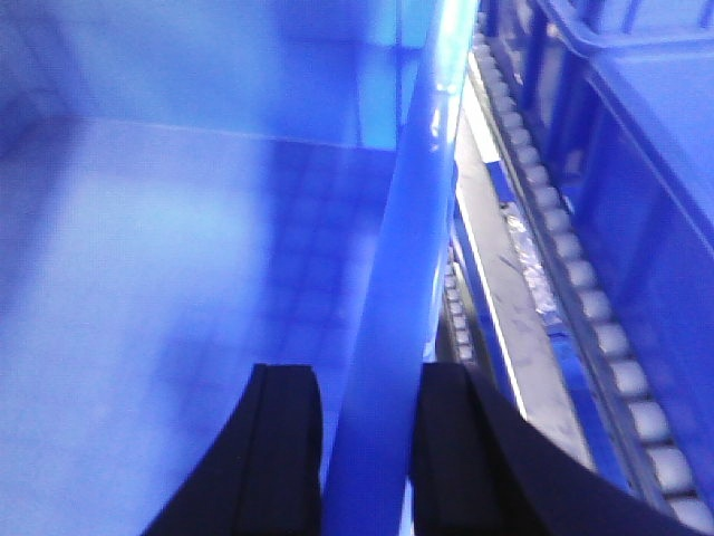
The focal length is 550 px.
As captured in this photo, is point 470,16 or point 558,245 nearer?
point 470,16

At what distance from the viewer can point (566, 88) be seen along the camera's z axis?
487 millimetres

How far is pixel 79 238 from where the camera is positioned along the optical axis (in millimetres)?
346

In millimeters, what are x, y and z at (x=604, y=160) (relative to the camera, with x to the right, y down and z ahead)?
(197, -71, 444)

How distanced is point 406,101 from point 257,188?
0.110 metres

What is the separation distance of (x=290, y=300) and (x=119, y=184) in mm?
144

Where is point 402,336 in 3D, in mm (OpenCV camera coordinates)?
(10, 19, 118)

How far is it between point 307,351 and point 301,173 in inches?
5.14

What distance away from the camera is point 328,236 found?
342 millimetres

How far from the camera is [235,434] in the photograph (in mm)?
87

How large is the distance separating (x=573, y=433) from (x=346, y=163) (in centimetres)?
24.1

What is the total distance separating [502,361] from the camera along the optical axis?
418 mm

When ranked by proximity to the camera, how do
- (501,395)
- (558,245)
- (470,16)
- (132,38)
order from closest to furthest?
(501,395) → (470,16) → (132,38) → (558,245)

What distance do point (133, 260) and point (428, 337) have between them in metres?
0.256

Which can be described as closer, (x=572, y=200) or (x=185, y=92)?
(x=185, y=92)

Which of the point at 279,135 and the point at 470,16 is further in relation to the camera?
the point at 279,135

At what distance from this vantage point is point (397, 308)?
4.93 inches

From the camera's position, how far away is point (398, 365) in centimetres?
11.2

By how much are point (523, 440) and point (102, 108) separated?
0.397 m

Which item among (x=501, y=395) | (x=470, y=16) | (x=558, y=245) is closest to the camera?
(x=501, y=395)

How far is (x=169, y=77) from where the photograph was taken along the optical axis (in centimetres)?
36.3

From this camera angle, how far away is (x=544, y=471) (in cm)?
7.5

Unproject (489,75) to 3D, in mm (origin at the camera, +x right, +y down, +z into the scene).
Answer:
(173, -228, 729)
